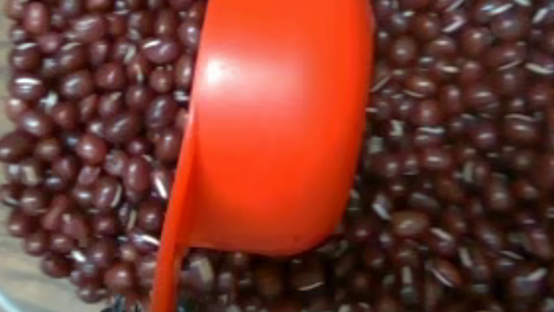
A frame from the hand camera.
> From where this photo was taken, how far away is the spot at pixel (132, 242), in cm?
13
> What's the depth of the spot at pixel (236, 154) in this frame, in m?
0.10
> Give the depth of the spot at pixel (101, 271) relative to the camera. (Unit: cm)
13
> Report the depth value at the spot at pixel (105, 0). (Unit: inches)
5
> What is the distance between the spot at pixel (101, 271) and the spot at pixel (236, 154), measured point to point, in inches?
2
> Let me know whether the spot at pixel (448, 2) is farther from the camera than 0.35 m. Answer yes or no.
No
